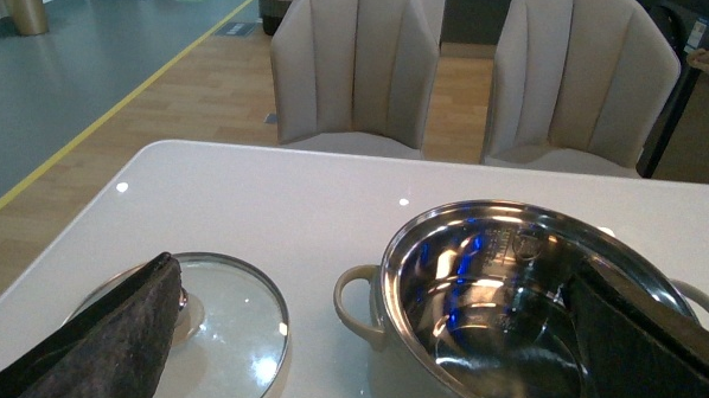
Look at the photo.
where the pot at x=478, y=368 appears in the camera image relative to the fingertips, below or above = below
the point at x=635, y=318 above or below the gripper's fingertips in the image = below
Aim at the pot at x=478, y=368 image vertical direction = down
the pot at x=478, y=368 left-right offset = 5 in right
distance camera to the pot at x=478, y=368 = 17 in
